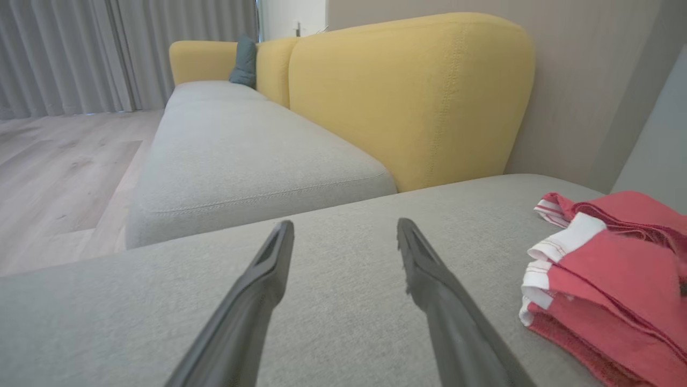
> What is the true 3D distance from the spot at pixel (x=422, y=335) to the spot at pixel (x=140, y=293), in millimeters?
Approximately 244 millimeters.
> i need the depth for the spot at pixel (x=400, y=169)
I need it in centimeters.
67.9 centimeters from the camera.
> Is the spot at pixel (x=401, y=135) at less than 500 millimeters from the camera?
Nope.
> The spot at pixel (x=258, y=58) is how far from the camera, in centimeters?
Depth: 190.7 centimeters.
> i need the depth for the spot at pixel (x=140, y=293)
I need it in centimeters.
22.8 centimeters, roughly.
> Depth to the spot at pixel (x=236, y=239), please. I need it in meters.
The depth is 0.312 meters.
